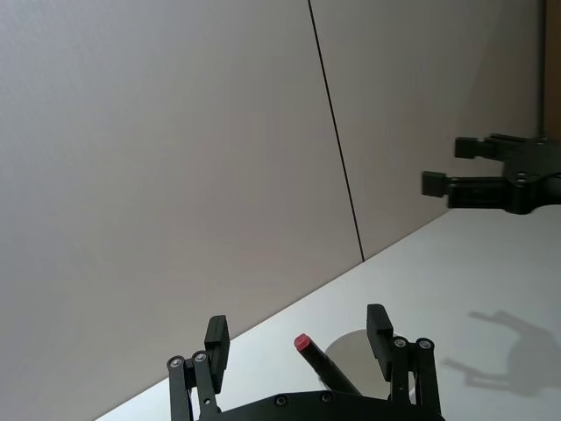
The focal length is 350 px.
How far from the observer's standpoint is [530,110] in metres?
0.820

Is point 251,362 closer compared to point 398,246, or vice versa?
point 251,362

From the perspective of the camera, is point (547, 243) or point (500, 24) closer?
point (547, 243)

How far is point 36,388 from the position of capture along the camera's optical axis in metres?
0.452

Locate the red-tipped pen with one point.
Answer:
(317, 357)

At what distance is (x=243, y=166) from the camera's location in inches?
20.35

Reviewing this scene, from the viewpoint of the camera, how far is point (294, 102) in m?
0.531

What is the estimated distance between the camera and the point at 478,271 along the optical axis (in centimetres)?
53.7

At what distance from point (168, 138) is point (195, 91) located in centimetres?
7.1

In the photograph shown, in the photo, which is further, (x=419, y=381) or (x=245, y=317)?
(x=245, y=317)

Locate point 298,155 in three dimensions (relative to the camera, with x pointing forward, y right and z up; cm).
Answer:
(55.8, 3.0, 9.1)

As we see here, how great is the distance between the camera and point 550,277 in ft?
1.592

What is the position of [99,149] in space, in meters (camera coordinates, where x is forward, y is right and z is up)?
(0.421, -0.221, 0.077)

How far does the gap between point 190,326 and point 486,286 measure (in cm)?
45.2

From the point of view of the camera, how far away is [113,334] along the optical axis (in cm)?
48.4

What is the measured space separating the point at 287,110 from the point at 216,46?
5.34 inches

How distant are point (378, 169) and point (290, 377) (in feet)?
1.292

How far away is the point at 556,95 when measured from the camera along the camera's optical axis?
2.534ft
